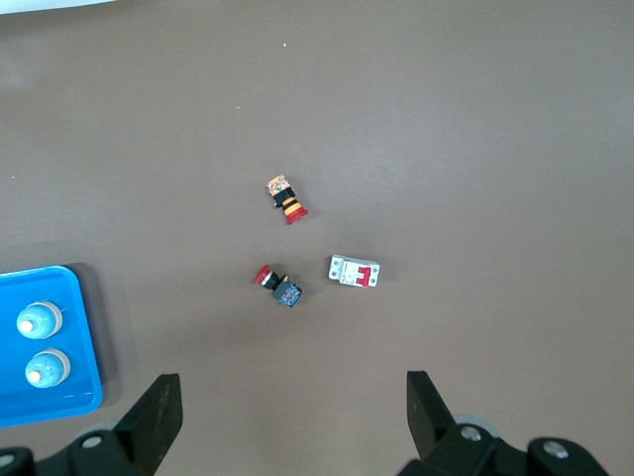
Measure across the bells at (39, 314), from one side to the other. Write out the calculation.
Physical span ≈ 6.1 cm
Opposite edges: (39, 301), (39, 338)
Span in the image = 338 - 301 = 37 px
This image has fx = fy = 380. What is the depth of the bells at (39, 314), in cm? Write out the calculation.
Distance from the camera = focal length * physical span / span in the image = 380 * 6.1 / 37 = 62.6 cm
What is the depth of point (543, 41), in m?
0.62
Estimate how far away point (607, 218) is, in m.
0.65
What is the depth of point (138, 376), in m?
0.69
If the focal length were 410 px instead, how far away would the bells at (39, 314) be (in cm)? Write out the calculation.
Distance from the camera = focal length * physical span / span in the image = 410 * 6.1 / 37 = 67.6 cm
